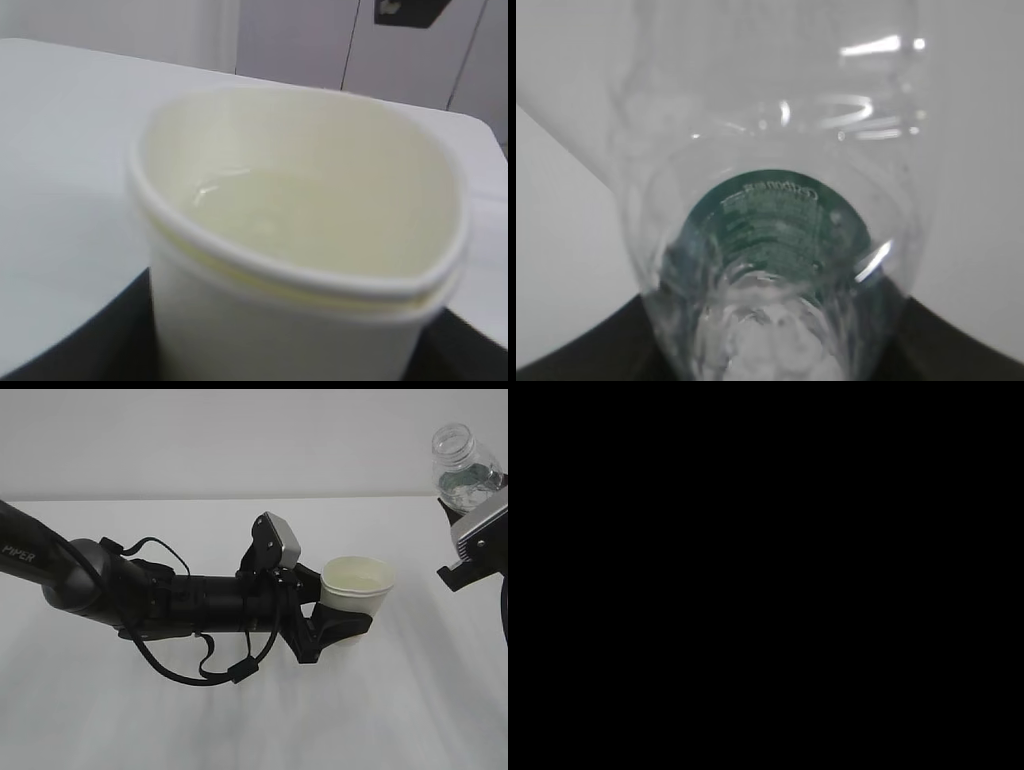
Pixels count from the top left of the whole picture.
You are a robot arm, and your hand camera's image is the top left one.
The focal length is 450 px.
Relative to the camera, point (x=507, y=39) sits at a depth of 161.1 centimeters.
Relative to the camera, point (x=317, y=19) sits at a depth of 159.6 centimeters.
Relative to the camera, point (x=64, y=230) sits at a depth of 28.6 centimeters.
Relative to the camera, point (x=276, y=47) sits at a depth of 166.4 centimeters.
